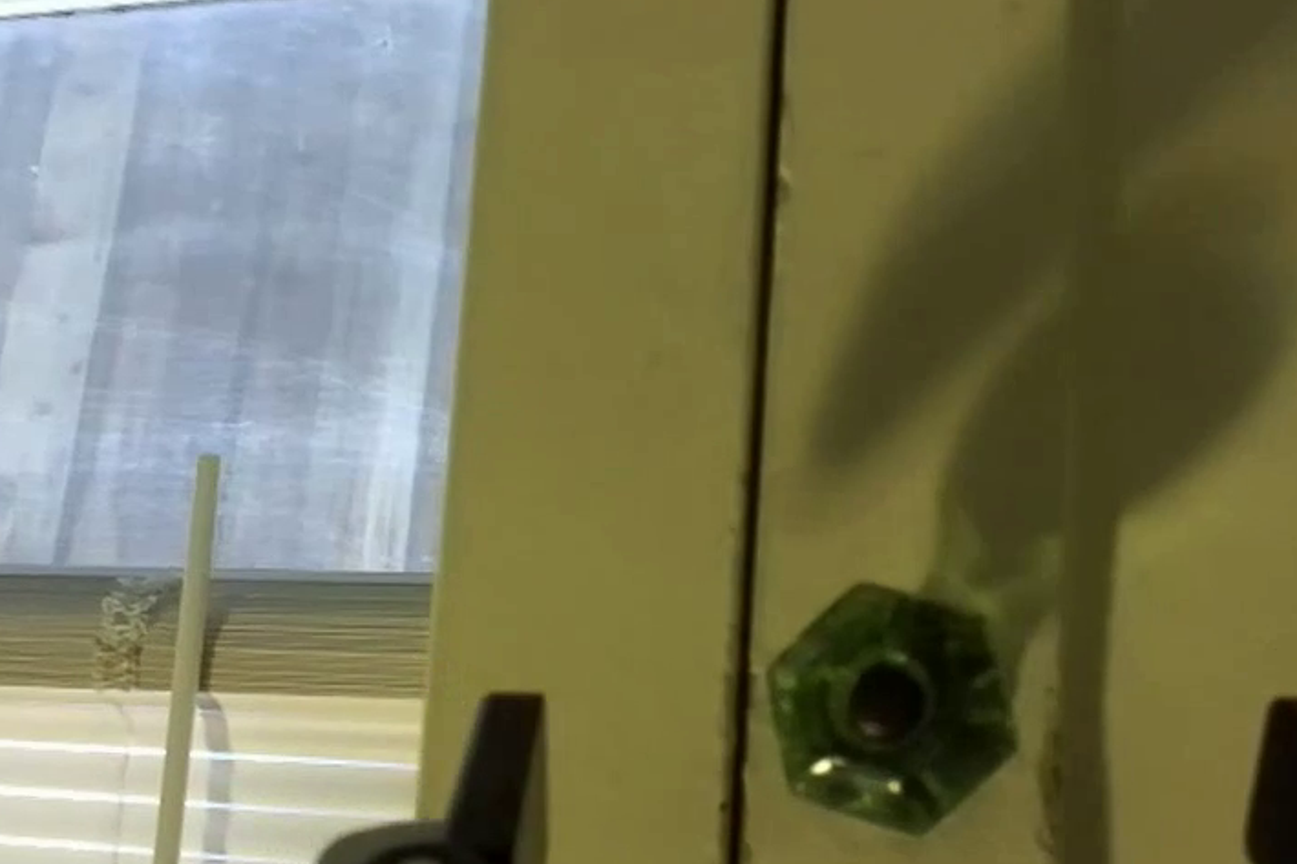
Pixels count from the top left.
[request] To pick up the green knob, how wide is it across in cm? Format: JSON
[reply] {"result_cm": 3}
